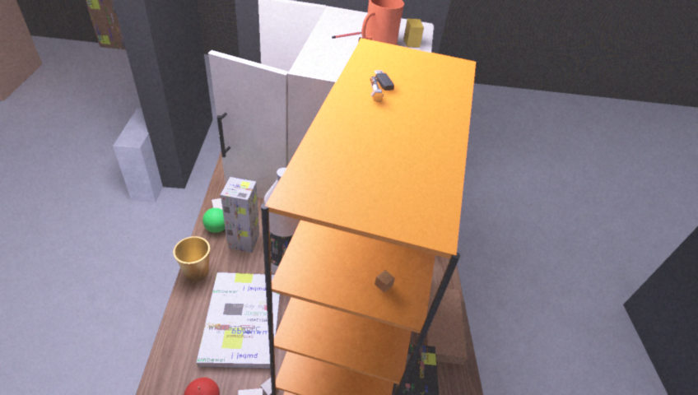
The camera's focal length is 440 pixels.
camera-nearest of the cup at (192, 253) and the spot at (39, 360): cup at (192, 253)
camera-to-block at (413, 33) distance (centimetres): 113.6
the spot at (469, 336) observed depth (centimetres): 105.2
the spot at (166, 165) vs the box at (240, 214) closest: box at (240, 214)
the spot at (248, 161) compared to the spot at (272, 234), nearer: spot at (272, 234)
